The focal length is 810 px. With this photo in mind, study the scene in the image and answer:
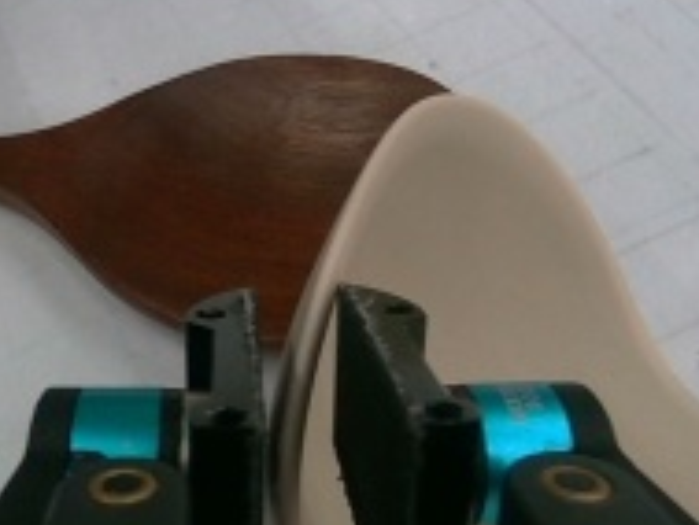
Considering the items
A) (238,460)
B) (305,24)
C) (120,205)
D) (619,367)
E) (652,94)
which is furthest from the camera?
(305,24)

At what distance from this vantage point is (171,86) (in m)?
0.188

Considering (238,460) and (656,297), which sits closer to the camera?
(238,460)

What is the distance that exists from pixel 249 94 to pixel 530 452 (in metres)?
0.129

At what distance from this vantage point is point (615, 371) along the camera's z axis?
148 mm

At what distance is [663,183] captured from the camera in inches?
7.15

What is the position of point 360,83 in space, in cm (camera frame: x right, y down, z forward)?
(0.1, -3.9, 18.5)

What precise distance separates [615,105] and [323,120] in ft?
0.215

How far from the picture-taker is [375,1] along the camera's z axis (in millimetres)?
222

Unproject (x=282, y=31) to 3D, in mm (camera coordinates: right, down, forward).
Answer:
(-19, -61, 219)

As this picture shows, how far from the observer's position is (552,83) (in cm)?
20.1

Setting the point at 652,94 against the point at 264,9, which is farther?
the point at 264,9

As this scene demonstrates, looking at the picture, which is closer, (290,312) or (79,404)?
(79,404)

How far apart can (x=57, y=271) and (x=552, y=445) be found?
5.19 inches

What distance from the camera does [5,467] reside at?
15.1 centimetres

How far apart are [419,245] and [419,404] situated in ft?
0.158

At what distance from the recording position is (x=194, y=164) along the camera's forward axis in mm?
183

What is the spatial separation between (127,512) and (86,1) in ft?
0.676

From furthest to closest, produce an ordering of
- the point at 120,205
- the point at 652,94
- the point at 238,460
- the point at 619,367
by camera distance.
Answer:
the point at 652,94, the point at 120,205, the point at 619,367, the point at 238,460

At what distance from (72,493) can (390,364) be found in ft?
0.117

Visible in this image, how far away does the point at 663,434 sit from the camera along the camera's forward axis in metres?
0.139

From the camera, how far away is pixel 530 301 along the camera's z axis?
145mm

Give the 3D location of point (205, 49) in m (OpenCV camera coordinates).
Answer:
(-0.039, -0.057, 0.217)
